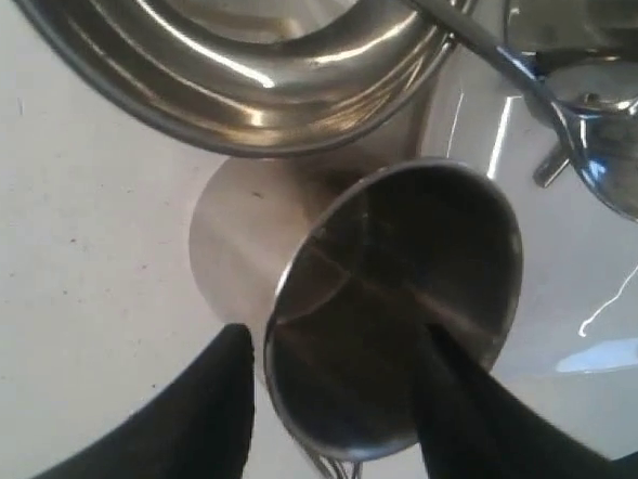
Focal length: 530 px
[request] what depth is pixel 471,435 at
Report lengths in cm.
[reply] ~7.8 centimetres
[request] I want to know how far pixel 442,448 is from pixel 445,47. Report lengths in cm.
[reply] ~10.0 centimetres
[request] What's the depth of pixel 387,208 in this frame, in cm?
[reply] ~19.9 centimetres
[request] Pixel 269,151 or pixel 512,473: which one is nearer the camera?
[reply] pixel 512,473
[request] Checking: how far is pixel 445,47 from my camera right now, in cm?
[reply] ~14.1 centimetres
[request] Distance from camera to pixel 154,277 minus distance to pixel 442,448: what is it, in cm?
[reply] ~8.2 centimetres
